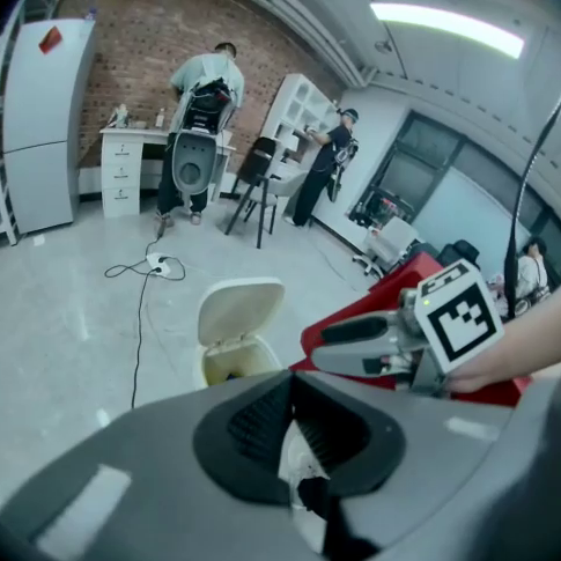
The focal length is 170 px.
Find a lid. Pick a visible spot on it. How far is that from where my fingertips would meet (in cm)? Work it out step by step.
Where the fingertips would meet: pixel (304, 363), depth ≈ 11.0 cm
Lid: pixel (237, 305), depth ≈ 33.7 cm
Forward = object depth - fingertip depth = 33.7 - 11.0 = 22.7 cm
Right of the fingertips ≈ -11.6 cm
Down from the fingertips ≈ -0.9 cm
Total distance = sqrt(forward^2 + right^2 + down^2) = sqrt(22.7^2 + (-11.6)^2 + (-0.9)^2) = 25.5 cm
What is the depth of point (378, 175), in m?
2.535
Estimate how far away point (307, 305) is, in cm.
133.3
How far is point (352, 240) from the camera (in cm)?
287.4
